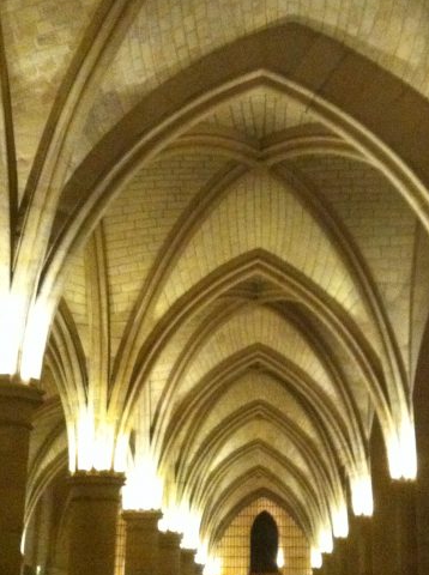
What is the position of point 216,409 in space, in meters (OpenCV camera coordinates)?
(0.06, 3.57, 31.67)

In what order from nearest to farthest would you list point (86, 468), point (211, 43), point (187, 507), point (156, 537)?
1. point (211, 43)
2. point (86, 468)
3. point (156, 537)
4. point (187, 507)

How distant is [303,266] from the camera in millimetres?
18693

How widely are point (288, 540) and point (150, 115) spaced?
3716 centimetres

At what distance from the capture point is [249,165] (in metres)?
15.9

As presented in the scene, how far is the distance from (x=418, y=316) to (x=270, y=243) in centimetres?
298

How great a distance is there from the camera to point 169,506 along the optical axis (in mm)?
28760

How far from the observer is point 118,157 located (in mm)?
12789

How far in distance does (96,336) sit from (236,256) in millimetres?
2951

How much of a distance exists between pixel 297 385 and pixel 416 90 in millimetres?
14595

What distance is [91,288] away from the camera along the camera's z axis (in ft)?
57.0

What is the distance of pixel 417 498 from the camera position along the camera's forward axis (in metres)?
15.9

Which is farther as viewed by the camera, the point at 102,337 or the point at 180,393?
the point at 180,393

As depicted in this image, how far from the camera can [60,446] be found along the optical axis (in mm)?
31684

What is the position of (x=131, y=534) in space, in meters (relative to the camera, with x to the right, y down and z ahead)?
(-1.68, 4.99, 21.98)

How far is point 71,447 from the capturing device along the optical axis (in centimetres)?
1732

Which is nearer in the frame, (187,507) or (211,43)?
(211,43)

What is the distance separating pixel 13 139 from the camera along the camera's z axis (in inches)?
456

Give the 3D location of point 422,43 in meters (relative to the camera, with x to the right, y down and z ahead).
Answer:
(2.39, -2.81, 12.08)

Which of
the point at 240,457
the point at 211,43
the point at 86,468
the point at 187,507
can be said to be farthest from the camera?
the point at 240,457

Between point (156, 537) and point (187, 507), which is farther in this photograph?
point (187, 507)

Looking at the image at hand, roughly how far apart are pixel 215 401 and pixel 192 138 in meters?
13.1

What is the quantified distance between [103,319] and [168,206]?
85.4 inches
